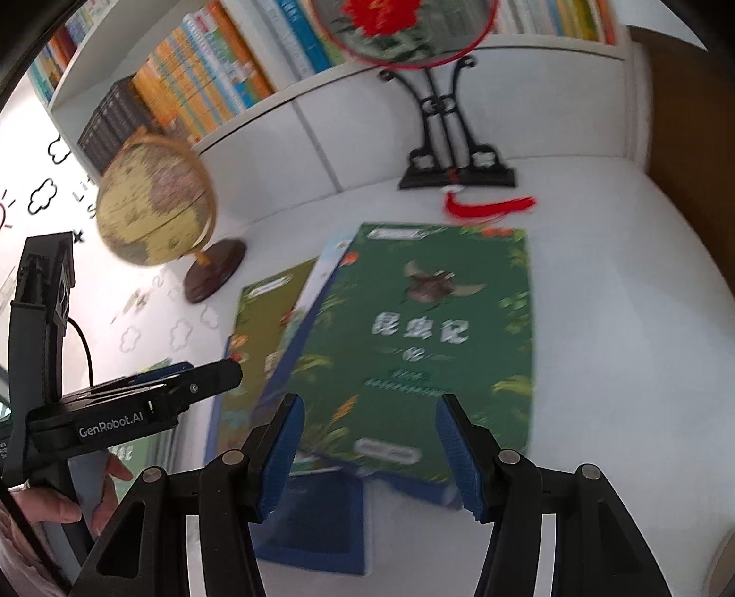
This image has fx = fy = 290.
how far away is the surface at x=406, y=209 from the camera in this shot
About 34.3 cm.

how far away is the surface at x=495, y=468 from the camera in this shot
About 6.6 cm.

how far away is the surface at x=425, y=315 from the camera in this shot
About 20.9 cm.

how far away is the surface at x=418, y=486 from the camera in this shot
About 13.6 cm.

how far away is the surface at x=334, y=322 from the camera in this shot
About 22.4 cm.

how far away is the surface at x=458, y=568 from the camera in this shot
About 10.7 cm.

